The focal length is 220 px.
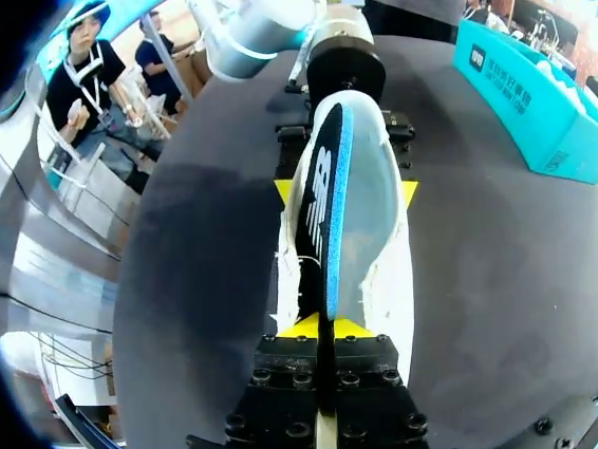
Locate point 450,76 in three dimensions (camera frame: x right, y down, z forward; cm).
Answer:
(31.1, -32.9, 31.6)

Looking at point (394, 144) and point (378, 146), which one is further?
point (394, 144)

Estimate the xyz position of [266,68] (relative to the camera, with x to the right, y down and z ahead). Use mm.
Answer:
(-92, -384, 448)

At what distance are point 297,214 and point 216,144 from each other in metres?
0.269

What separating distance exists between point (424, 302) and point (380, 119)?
15.6 centimetres

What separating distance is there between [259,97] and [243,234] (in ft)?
0.933

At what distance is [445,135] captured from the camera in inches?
9.57

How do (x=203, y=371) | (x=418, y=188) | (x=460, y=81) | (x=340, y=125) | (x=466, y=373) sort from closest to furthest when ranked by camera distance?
(x=340, y=125) < (x=466, y=373) < (x=203, y=371) < (x=418, y=188) < (x=460, y=81)

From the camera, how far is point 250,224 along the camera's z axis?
0.242 metres

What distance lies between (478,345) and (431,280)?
8.5 centimetres

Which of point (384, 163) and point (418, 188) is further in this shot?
point (418, 188)

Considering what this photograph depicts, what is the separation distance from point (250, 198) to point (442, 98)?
13.99 inches

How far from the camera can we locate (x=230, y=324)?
0.197 m

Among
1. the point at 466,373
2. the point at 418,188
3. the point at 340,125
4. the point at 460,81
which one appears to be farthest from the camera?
the point at 460,81

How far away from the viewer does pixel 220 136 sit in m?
0.336

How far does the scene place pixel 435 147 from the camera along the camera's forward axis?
0.238 m

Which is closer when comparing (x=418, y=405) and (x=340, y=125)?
(x=340, y=125)

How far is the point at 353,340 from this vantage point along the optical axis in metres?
0.084

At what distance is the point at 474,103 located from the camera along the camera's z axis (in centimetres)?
26.7

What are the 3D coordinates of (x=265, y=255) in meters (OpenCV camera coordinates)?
(-0.034, 0.031, 0.222)

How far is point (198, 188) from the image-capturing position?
29.1cm

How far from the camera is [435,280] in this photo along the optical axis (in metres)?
0.172

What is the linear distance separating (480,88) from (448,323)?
446 millimetres
